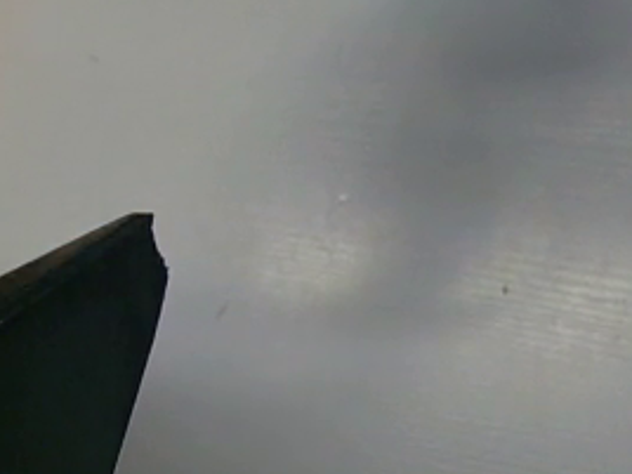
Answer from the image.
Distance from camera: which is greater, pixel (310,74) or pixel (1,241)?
pixel (1,241)
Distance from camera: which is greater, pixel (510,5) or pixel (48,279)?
pixel (510,5)
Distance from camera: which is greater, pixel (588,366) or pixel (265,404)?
pixel (265,404)
